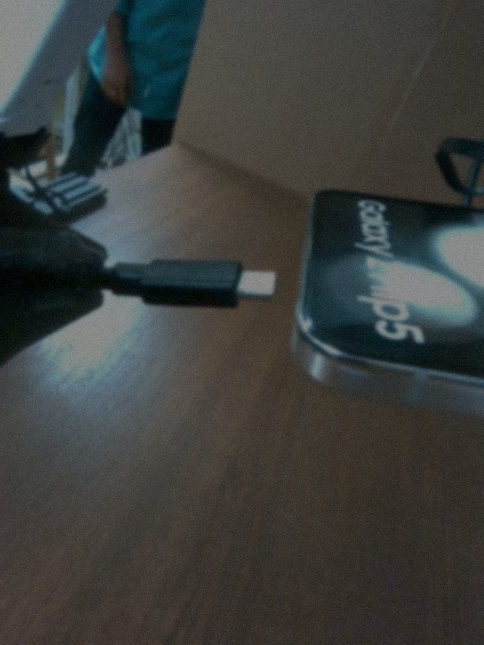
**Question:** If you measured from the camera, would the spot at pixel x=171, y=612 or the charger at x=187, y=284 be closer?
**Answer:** The charger at x=187, y=284

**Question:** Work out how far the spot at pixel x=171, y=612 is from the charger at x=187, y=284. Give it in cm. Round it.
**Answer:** 27 centimeters

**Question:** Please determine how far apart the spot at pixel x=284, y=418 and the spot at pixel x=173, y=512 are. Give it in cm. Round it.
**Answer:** 14 centimeters

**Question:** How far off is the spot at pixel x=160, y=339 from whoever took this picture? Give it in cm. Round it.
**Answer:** 45 centimeters

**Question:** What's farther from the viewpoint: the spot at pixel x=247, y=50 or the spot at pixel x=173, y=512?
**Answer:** The spot at pixel x=247, y=50

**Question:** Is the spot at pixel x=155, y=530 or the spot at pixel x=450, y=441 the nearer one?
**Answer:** The spot at pixel x=155, y=530

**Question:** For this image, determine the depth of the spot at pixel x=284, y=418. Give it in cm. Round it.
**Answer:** 42 centimeters

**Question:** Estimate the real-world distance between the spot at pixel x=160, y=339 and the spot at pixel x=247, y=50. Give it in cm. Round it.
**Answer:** 62 centimeters

